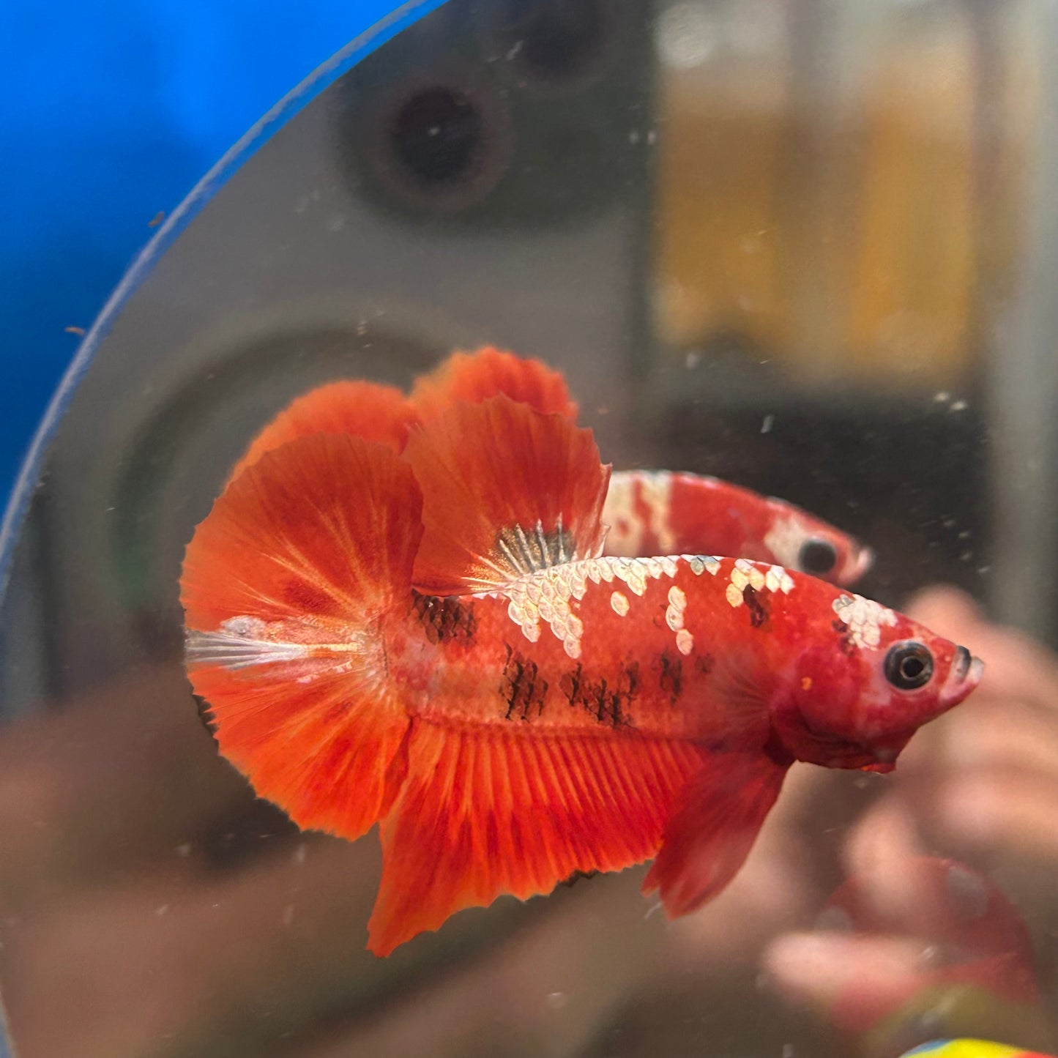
Distance of the red betta fish at (x=523, y=668) from the lens (mm)? Roughly is fine. 81 mm
